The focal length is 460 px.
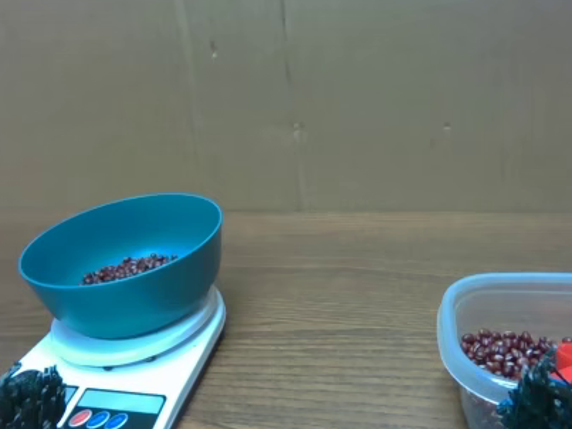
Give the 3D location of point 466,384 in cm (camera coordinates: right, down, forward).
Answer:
(9.8, 9.2, 24.6)

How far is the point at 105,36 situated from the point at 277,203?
1.069 ft

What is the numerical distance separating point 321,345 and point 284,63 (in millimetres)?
359

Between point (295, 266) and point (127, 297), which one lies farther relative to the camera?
point (295, 266)

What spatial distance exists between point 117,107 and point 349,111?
1.101ft

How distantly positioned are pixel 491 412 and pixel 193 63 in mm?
531

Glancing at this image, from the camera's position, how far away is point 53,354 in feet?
1.23

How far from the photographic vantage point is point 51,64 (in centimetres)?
66.9

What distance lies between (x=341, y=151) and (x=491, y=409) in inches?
15.99

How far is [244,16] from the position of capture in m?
0.57

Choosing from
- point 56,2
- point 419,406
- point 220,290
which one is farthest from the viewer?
point 56,2

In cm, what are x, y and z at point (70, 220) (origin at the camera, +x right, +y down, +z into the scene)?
(-20.2, 0.6, 43.0)

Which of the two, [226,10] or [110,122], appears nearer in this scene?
[226,10]

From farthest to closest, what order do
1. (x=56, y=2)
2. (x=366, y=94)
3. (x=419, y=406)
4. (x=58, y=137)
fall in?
(x=58, y=137) > (x=56, y=2) > (x=366, y=94) > (x=419, y=406)

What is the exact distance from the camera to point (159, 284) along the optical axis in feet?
1.09

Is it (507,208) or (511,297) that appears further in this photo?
(507,208)

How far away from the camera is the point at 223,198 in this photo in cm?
67.9

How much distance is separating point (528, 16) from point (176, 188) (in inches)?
19.67

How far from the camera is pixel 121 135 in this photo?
684 mm

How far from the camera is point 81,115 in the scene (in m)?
0.69

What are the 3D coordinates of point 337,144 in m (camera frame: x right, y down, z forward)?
(0.067, -0.091, 0.603)

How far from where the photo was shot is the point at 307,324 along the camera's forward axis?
41.4 cm

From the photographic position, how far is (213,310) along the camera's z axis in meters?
0.40
